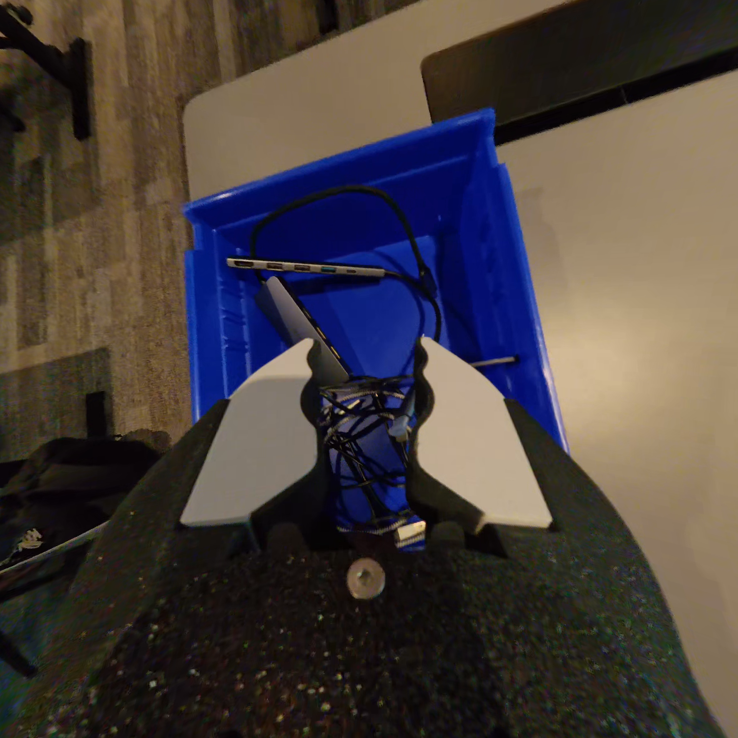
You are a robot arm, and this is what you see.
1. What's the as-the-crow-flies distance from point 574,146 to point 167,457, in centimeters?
About 36 cm apart.
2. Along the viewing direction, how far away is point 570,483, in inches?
Point 570,483 sits about 3 in away.
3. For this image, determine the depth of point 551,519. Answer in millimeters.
Around 63 mm.
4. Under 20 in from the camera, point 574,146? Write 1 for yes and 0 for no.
1
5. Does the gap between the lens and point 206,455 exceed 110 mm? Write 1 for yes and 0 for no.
0
